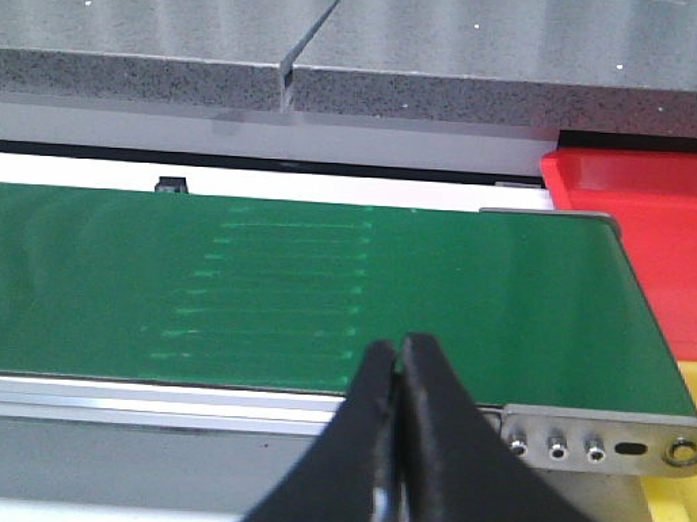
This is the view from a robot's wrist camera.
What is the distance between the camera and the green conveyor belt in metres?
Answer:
~0.306 metres
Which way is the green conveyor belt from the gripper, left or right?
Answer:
left
